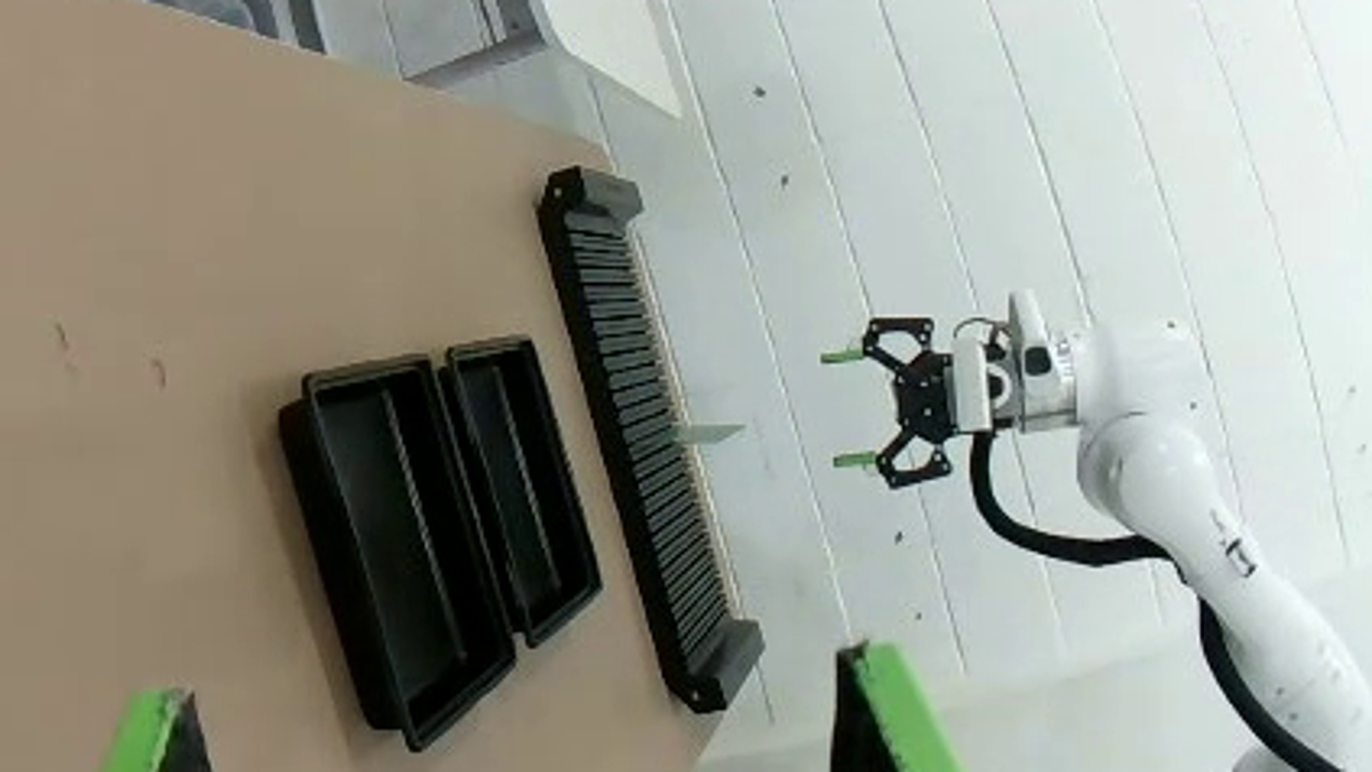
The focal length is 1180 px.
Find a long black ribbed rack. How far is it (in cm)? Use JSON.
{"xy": [705, 647], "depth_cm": 100.8}
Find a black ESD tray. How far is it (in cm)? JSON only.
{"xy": [368, 436], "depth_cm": 63.5}
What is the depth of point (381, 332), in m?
0.682
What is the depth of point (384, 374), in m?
0.618
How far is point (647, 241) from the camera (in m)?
2.170
